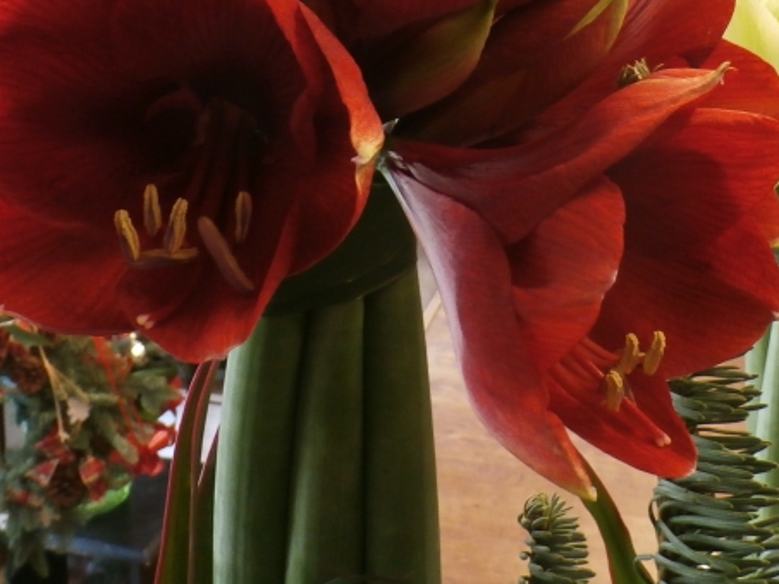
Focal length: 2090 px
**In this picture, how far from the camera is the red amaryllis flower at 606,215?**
723mm

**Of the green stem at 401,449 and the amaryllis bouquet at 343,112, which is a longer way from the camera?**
The green stem

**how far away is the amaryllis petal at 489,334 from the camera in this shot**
722mm

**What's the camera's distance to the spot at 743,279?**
811mm

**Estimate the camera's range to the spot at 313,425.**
811mm

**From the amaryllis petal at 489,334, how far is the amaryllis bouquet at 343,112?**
92mm

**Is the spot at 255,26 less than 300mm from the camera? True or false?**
False

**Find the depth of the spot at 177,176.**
759mm

